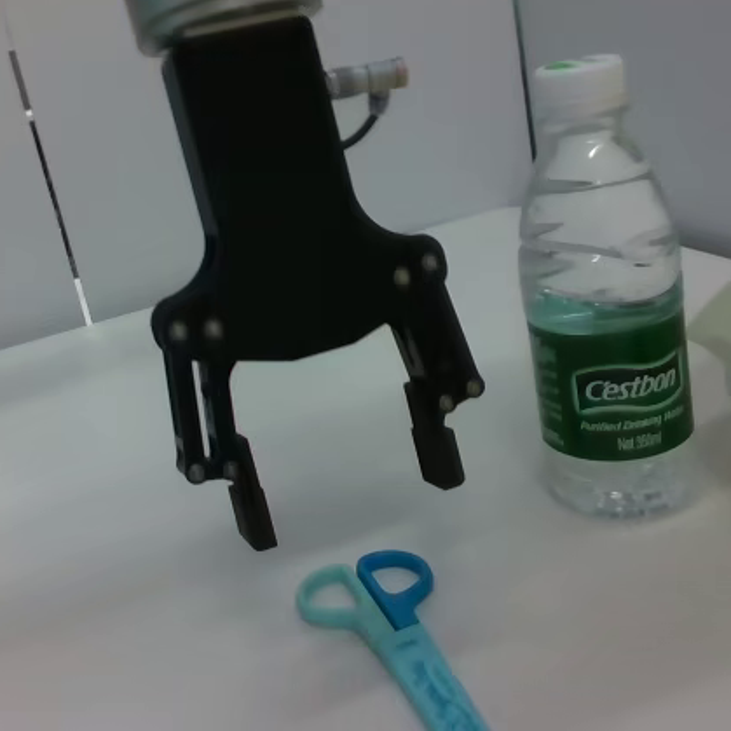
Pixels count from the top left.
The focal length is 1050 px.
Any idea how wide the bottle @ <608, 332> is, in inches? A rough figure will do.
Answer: Probably around 2 inches.
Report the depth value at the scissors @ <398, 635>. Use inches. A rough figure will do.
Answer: 15 inches from the camera.
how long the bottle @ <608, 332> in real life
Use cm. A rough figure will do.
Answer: Around 18 centimeters long.
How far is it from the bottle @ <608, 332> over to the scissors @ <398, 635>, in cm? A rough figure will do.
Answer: About 13 centimeters, straight-line.
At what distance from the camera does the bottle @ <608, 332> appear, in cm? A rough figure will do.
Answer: 39 centimeters or so.
